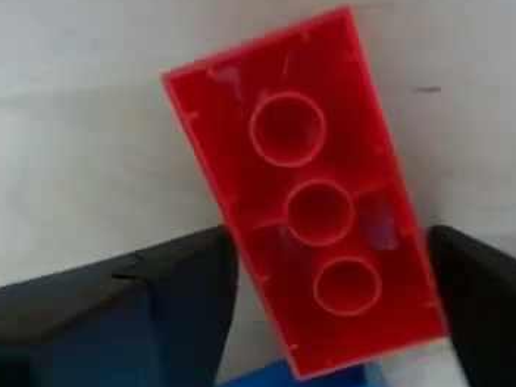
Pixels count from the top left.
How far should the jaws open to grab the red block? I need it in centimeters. approx. 3.3 centimeters
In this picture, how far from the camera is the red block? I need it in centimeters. approx. 8.4 centimeters
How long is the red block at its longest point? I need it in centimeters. approx. 6.6 centimeters
